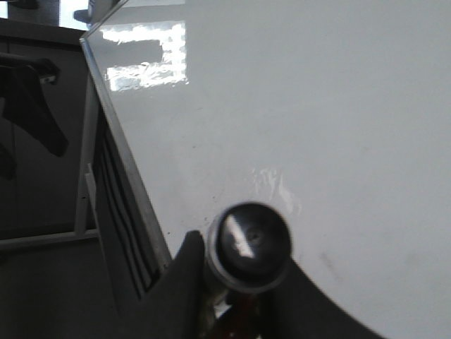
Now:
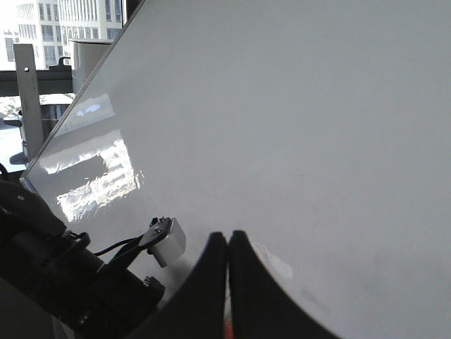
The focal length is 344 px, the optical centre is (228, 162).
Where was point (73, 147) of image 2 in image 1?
[137, 25]
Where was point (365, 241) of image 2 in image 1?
[407, 234]
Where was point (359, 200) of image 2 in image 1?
[418, 192]
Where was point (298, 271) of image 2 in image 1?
[324, 235]
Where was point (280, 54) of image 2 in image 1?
out of view
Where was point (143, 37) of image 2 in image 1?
out of view
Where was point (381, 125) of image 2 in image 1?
out of view
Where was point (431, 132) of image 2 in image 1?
out of view
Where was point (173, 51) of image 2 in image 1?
out of view
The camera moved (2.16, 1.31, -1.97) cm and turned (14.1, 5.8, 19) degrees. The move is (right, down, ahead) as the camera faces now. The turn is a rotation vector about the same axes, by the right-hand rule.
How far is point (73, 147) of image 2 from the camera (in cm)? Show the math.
Match in image 1: (137, 25)
Lens distortion: small
Corrected for the turn = (137, 25) rotated by (-14.1, -5.8, -19) degrees = (79, 153)
Disparity in x = 79 - 73 = 6 px, too small to triangulate
Estimated depth ≈ 72.5 cm
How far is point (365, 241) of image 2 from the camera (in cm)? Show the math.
Match in image 1: (407, 234)
Lens distortion: small
Corrected for the turn = (407, 234) rotated by (-14.1, -5.8, -19) degrees = (402, 261)
Disparity in x = 402 - 365 = 37 px
Pixels from centre = 402 - 228 = 174 px
Depth = (focal length · move right - pixels from centre · move ahead) / disparity = (344 · 2.16 - 174 · (-1.97)) / 37 = (743.04 - (-342.78)) / 37 = 1085.82 / 37 = 29.3 cm
